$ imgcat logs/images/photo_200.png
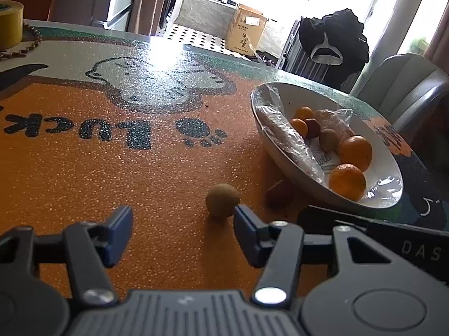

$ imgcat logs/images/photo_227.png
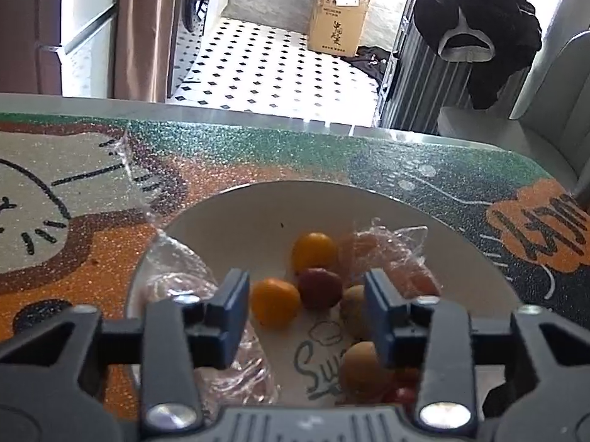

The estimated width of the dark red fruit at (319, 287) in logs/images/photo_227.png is 2cm.
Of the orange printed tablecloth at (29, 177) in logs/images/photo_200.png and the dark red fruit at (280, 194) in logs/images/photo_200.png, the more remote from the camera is the dark red fruit.
